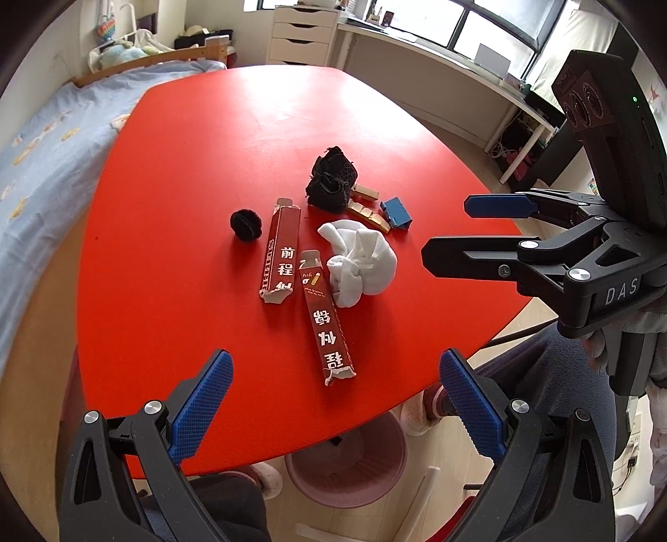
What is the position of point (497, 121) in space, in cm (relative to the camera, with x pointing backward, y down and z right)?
(-144.2, -127.7, 128.3)

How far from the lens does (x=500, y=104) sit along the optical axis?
4.280ft

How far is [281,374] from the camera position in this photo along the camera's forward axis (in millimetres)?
151

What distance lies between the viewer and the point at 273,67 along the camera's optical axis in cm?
46.2

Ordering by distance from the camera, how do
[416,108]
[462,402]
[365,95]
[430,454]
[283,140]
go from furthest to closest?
[416,108] > [430,454] > [365,95] > [283,140] > [462,402]

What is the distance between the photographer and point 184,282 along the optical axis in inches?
6.51

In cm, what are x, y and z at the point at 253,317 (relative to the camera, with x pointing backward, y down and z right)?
(-16.6, 2.3, -5.6)

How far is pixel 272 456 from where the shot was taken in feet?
0.406

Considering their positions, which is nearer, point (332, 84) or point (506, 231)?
point (506, 231)

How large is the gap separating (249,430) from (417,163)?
0.354 metres

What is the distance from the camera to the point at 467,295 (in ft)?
0.707

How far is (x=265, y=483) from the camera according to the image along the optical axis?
400 millimetres

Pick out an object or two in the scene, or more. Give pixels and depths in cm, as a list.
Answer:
- bunched white sock (361, 263): 16.0 cm
- small black pom-pom (246, 224): 17.3 cm
- pink waste bin (346, 463): 48.3 cm
- red table (175, 234): 18.3 cm

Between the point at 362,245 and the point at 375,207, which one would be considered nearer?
the point at 362,245

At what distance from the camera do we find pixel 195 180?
21.7 cm

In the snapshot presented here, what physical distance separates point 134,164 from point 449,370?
1.198ft

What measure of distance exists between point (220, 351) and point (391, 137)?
1.215 feet

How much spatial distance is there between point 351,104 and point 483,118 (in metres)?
1.836
